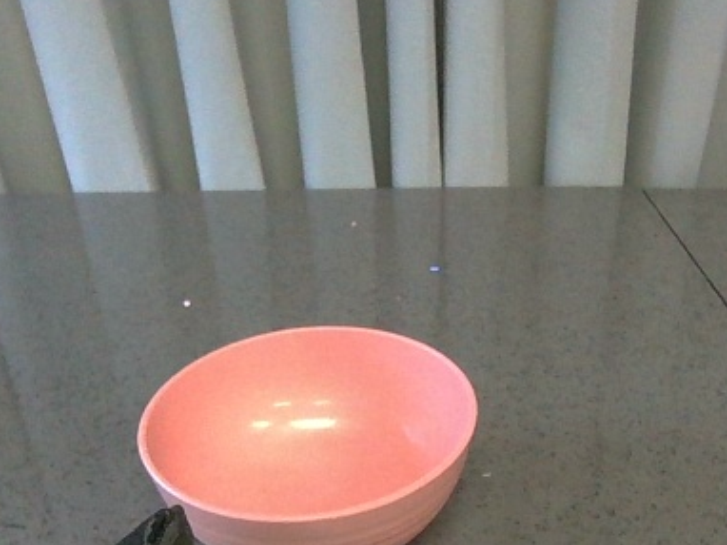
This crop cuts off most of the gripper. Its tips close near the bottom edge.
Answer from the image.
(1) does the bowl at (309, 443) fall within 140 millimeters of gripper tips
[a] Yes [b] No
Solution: b
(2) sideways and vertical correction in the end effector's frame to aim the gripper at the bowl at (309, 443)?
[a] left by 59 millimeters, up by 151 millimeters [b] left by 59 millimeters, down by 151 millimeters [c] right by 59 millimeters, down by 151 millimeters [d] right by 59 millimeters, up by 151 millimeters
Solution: b
